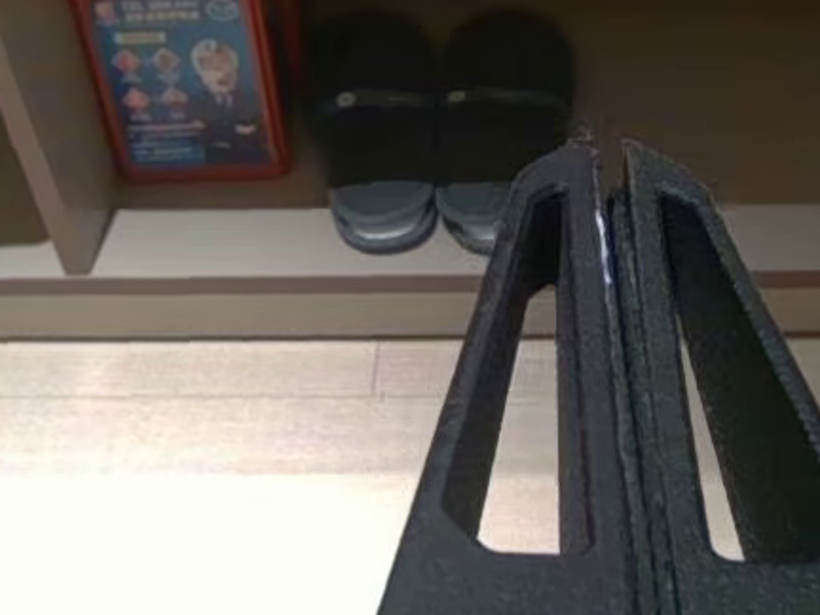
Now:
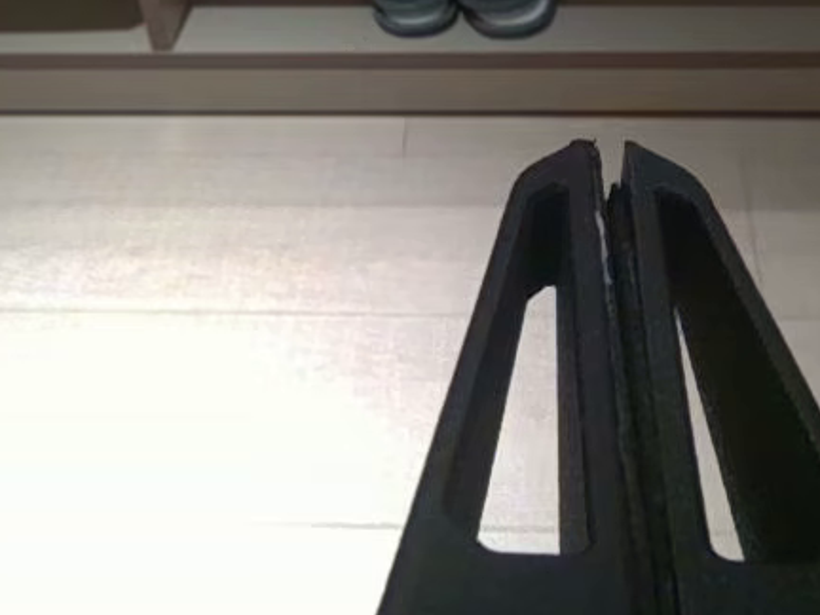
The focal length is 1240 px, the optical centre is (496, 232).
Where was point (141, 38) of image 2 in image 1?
[50, 260]
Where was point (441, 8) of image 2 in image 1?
[416, 219]
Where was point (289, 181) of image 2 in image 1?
[234, 436]
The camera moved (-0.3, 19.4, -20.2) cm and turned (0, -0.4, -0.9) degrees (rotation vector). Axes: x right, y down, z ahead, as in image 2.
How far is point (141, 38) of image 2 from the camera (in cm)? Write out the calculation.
Same point in image 1: (50, 260)
Lens distortion: small
Corrected for the turn = (50, 260) rotated by (0, 0.4, 0.9) degrees = (59, 253)
Shift in y = 253 - 38 = 215 px
Pixels from centre = 253 - 232 = 21 px
Depth = (focal length * move down - pixels from centre * move ahead) / shift = (1240 * 19.4 - 21 * (-20.2)) / 215 = (24056 - (-424.2)) / 215 = 24480.2 / 215 = 113.9 cm
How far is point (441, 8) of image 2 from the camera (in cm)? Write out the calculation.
Same point in image 1: (416, 219)
Lens distortion: small
Corrected for the turn = (416, 219) rotated by (0, 0.4, 0.9) degrees = (425, 218)
Shift in y = 218 - 8 = 210 px
Pixels from centre = 218 - 232 = -14 px
Depth = (focal length * move down - pixels from centre * move ahead) / shift = (1240 * 19.4 - (-14) * (-20.2)) / 210 = (24056 - 282.8) / 210 = 23773.2 / 210 = 113.2 cm
